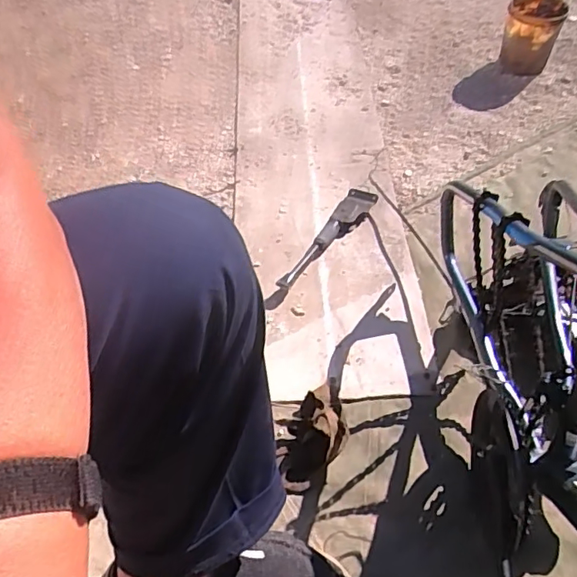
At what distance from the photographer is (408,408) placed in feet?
2.40

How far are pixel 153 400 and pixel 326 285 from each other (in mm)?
577

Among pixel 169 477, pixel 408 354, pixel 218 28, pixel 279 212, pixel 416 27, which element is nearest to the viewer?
pixel 169 477

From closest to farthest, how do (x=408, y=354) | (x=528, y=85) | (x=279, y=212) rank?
(x=408, y=354) < (x=279, y=212) < (x=528, y=85)

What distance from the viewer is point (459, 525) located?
0.63 m

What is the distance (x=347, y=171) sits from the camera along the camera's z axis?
1028mm

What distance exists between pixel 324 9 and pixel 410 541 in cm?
123.7

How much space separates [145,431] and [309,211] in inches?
27.11

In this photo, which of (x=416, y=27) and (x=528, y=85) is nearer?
(x=528, y=85)

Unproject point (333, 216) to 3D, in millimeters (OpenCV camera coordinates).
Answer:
(78, -123, 944)

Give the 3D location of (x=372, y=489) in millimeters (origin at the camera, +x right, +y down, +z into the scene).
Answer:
(104, 247, 664)

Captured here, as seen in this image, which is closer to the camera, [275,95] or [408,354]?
[408,354]

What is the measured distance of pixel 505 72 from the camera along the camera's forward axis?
111.9 centimetres

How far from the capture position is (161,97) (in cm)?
126.6

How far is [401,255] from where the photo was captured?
892mm

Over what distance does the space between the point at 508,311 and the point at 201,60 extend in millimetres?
962

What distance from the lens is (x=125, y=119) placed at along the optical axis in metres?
1.24

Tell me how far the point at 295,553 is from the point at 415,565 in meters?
0.14

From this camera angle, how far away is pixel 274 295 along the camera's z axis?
2.827ft

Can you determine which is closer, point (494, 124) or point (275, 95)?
point (494, 124)

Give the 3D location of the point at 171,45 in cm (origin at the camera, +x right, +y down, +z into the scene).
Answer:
(-28.4, -59.2, 137.8)

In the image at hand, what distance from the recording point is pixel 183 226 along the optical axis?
32.2cm

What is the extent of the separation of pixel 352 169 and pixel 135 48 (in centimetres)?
71.6
